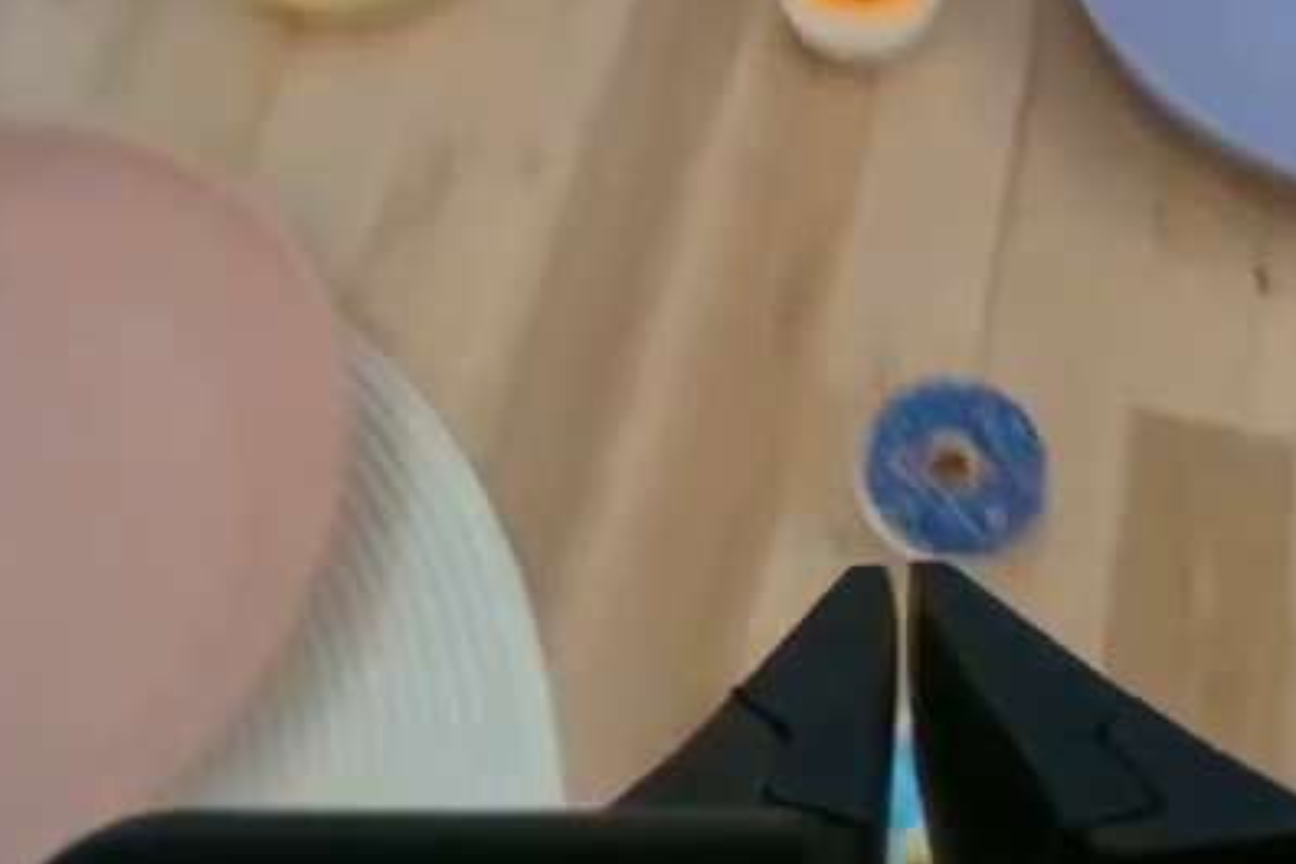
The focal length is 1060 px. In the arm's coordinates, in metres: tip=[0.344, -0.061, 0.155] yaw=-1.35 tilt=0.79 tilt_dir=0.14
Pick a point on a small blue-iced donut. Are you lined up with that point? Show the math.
Small blue-iced donut: at (957, 466)
Going straight down, the gripper lands at: (808, 793)
Offset right in the picture ≈ 0.035 m
Offset up in the picture ≈ 0.075 m
Picture right, in the arm's axes = (cos(yaw), sin(yaw)) = (cos(-1.35), sin(-1.35)) = (0.219, -0.976)
Picture up, in the arm's axes = (-sin(yaw), cos(yaw)) = (0.976, 0.219)
Move = offset right × picture right + offset up × picture up = 0.035 × (0.219, -0.976) + 0.075 × (0.976, 0.219) = (0.081, -0.018) m
Target = tip + move = (0.344, -0.061) + (0.081, -0.018) = (0.425, -0.079) m
Distance to move = √(0.081² + (-0.018)²) = 0.083 m
Lined up (within 0.02 m)? 0.083 ≥ 0.02, so no
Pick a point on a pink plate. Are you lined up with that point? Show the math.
Pink plate: at (50, 371)
Going straight down, the gripper lands at: (808, 793)
Offset right in the picture ≈ -0.198 m
Offset up in the picture ≈ 0.101 m
Picture right, in the arm's axes = (cos(yaw), sin(yaw)) = (cos(-1.35), sin(-1.35)) = (0.219, -0.976)
Picture up, in the arm's axes = (-sin(yaw), cos(yaw)) = (0.976, 0.219)
Move = offset right × picture right + offset up × picture up = -0.198 × (0.219, -0.976) + 0.101 × (0.976, 0.219) = (0.055, 0.215) m
Target = tip + move = (0.344, -0.061) + (0.055, 0.215) = (0.399, 0.154) m
Distance to move = √(0.055² + 0.215²) = 0.222 m
Lined up (within 0.02 m)? 0.222 ≥ 0.02, so no
